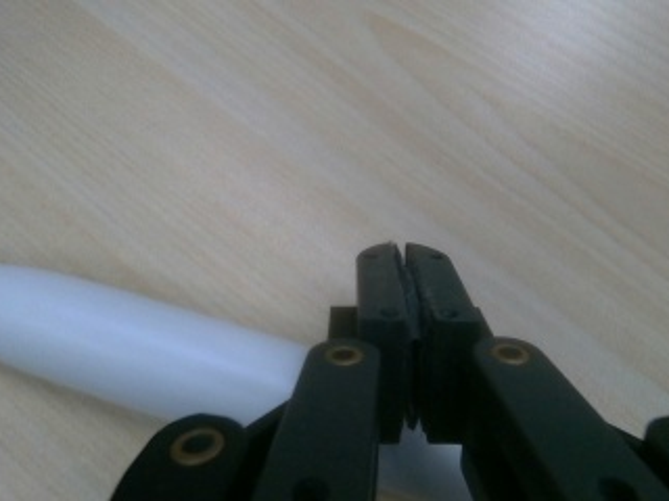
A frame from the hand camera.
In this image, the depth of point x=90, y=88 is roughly 15.5 cm.
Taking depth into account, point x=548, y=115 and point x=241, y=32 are 11.3 cm apart.
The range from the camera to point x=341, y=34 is 16.5 cm.
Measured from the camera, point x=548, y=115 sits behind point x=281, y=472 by 10.6 cm.
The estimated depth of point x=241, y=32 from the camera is 16.4 cm.
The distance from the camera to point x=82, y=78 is 15.6 cm.
